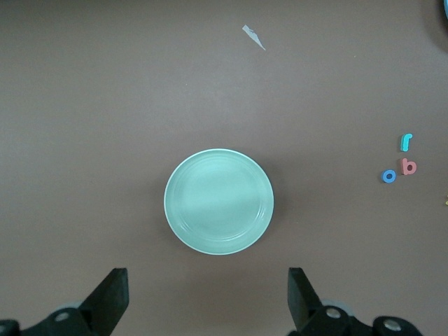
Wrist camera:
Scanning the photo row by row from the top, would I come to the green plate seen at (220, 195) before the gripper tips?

yes

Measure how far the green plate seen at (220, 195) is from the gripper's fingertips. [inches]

13.6 inches

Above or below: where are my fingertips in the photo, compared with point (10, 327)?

above

